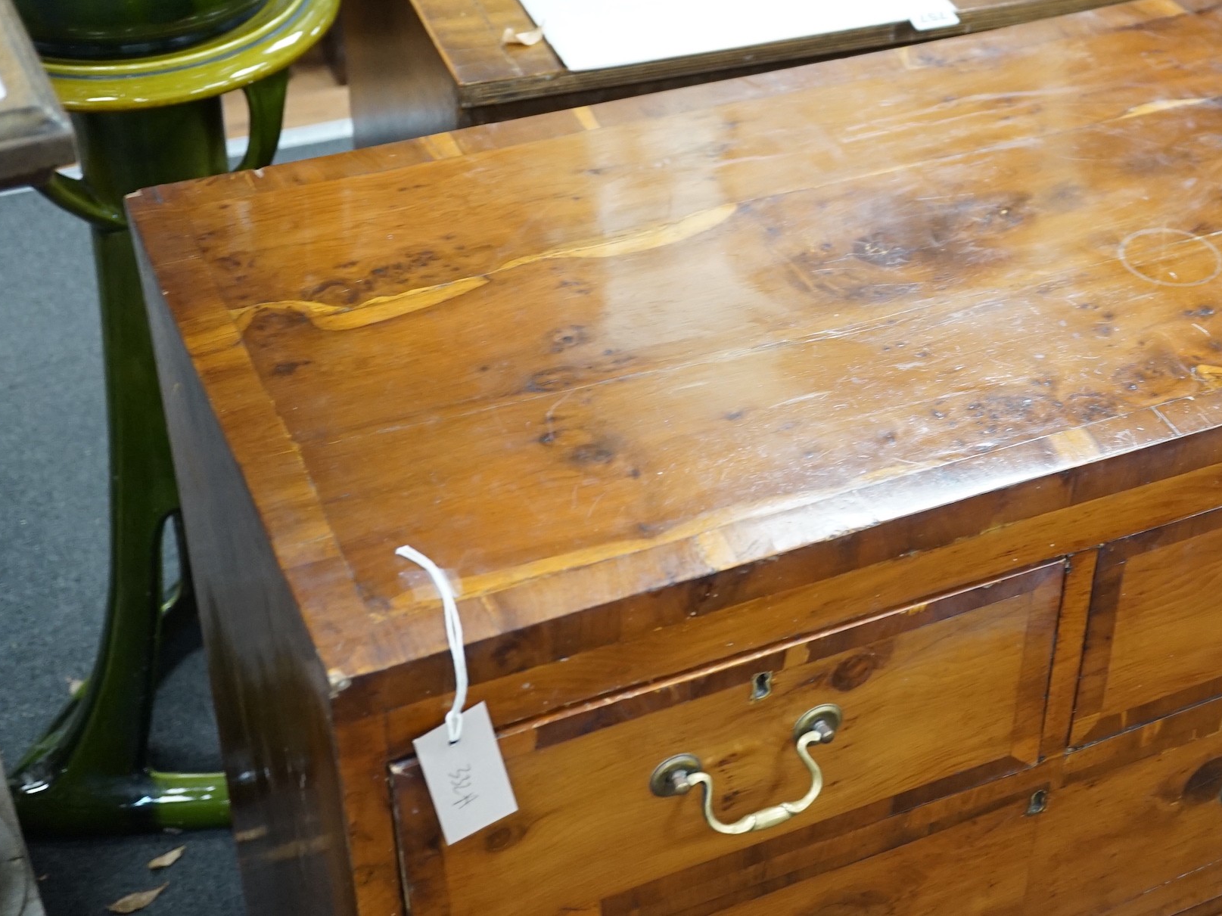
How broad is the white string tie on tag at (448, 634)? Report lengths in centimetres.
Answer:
My estimate is 0.9 centimetres.
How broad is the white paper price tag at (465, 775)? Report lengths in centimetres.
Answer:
My estimate is 4.1 centimetres.
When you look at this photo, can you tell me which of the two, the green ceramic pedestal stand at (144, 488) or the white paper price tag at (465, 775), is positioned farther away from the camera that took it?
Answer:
The green ceramic pedestal stand is more distant.
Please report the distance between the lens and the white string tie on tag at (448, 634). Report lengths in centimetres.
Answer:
The white string tie on tag at (448, 634) sits about 128.2 centimetres away.
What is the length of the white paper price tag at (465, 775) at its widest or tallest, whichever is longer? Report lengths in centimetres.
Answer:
6.0 centimetres.
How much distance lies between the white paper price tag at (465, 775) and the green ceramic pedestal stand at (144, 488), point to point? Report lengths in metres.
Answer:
It's about 0.640 metres.
